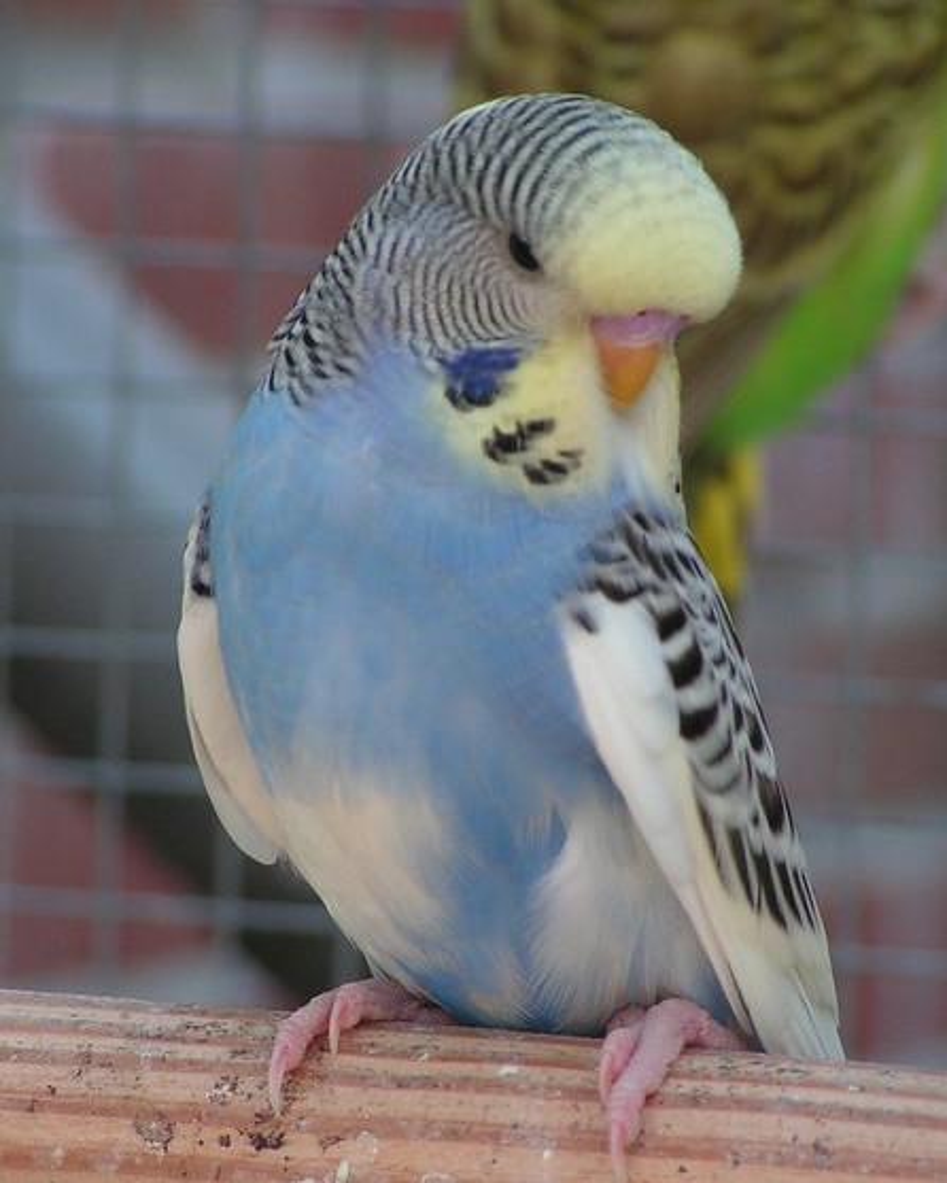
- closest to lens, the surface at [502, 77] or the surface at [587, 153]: surface at [587, 153]
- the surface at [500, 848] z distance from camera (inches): 17.2
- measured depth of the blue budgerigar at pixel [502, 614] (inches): 16.8
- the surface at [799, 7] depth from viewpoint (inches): 22.0
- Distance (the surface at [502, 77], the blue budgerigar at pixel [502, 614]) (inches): 6.4
